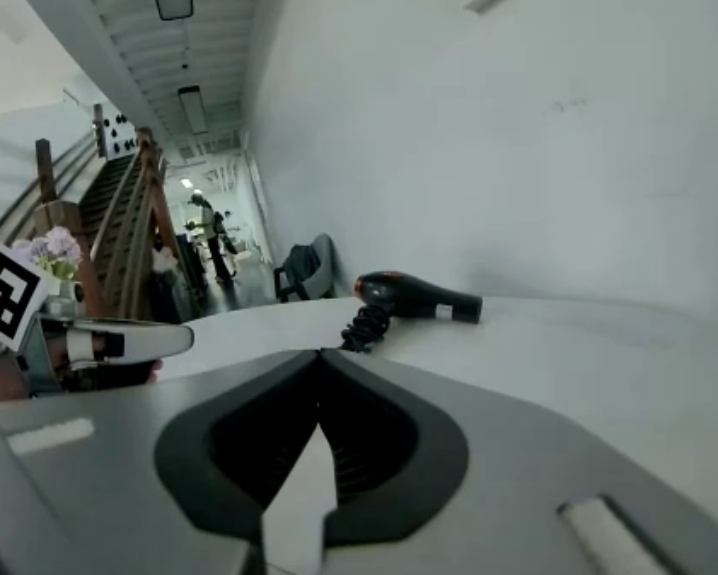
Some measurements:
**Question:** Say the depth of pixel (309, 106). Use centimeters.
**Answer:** 102.6

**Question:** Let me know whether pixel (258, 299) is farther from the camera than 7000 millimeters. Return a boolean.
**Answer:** False

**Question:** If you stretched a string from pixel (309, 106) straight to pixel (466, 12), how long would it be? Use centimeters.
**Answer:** 92.2

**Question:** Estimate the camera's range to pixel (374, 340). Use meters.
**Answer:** 0.440

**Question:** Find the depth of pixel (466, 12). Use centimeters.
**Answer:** 31.1

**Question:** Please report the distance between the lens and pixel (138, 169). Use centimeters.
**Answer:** 200.5

